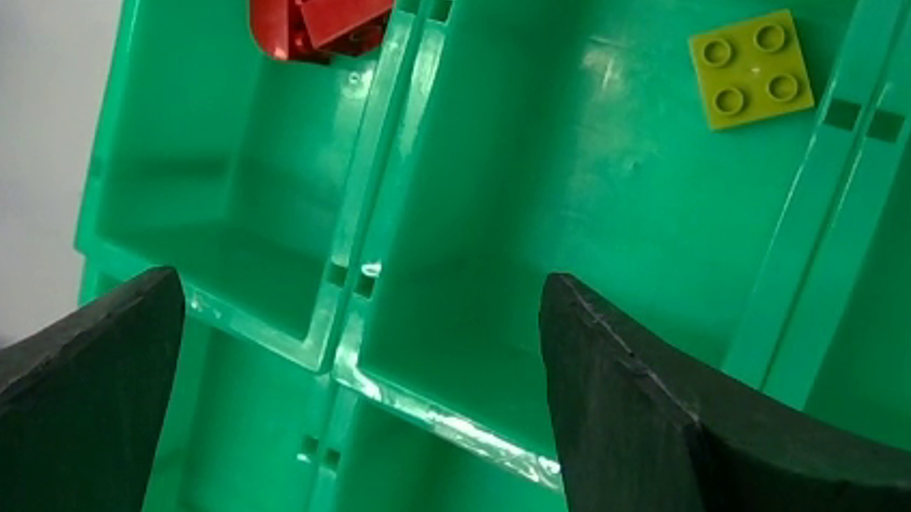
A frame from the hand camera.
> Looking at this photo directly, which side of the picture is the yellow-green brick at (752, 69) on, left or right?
Right.
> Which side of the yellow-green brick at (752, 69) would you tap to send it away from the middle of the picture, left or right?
Left.
